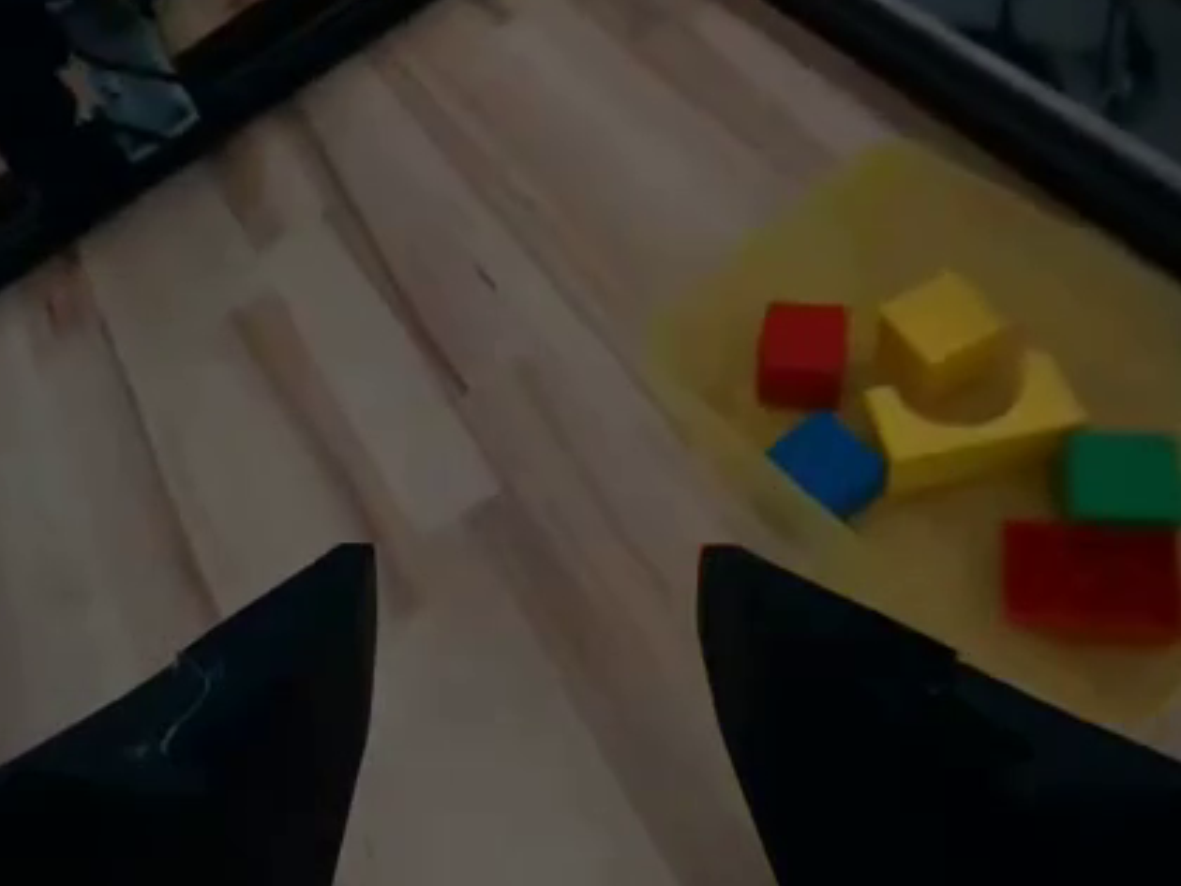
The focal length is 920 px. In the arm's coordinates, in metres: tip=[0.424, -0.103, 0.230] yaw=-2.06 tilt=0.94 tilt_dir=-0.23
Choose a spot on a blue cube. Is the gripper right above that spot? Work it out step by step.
Blue cube: at (822, 457)
Where the gripper would land: (730, 824)
Offset right in the picture ≈ 0.051 m
Offset up in the picture ≈ 0.113 m
Picture right, in the arm's axes = (cos(yaw), sin(yaw)) = (cos(-2.06), sin(-2.06)) = (-0.470, -0.883)
Picture up, in the arm's axes = (-sin(yaw), cos(yaw)) = (0.883, -0.470)
Move = offset right × picture right + offset up × picture up = 0.051 × (-0.470, -0.883) + 0.113 × (0.883, -0.470) = (0.076, -0.098) m
Target = tip + move = (0.424, -0.103) + (0.076, -0.098) = (0.500, -0.201) m
Distance to move = √(0.076² + (-0.098)²) = 0.124 m
Lined up (within 0.02 m)? 0.124 ≥ 0.02, so no
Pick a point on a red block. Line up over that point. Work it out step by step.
Red block: at (1089, 575)
Where the gripper would land: (730, 824)
Offset right in the picture ≈ 0.120 m
Offset up in the picture ≈ 0.064 m
Picture right, in the arm's axes = (cos(yaw), sin(yaw)) = (cos(-2.06), sin(-2.06)) = (-0.470, -0.883)
Picture up, in the arm's axes = (-sin(yaw), cos(yaw)) = (0.883, -0.470)
Move = offset right × picture right + offset up × picture up = 0.120 × (-0.470, -0.883) + 0.064 × (0.883, -0.470) = (0.000, -0.136) m
Target = tip + move = (0.424, -0.103) + (0.000, -0.136) = (0.424, -0.239) m
Distance to move = √(0.000² + (-0.136)²) = 0.136 m
Lined up to begin with (within 0.02 m)? 0.136 ≥ 0.02, so no
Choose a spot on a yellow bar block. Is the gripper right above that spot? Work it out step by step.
Yellow bar block: at (940, 333)
Where the gripper would land: (730, 824)
Offset right in the picture ≈ 0.098 m
Offset up in the picture ≈ 0.154 m
Picture right, in the arm's axes = (cos(yaw), sin(yaw)) = (cos(-2.06), sin(-2.06)) = (-0.470, -0.883)
Picture up, in the arm's axes = (-sin(yaw), cos(yaw)) = (0.883, -0.470)
Move = offset right × picture right + offset up × picture up = 0.098 × (-0.470, -0.883) + 0.154 × (0.883, -0.470) = (0.090, -0.159) m
Target = tip + move = (0.424, -0.103) + (0.090, -0.159) = (0.514, -0.262) m
Distance to move = √(0.090² + (-0.159)²) = 0.183 m
Lined up (within 0.02 m)? 0.183 ≥ 0.02, so no
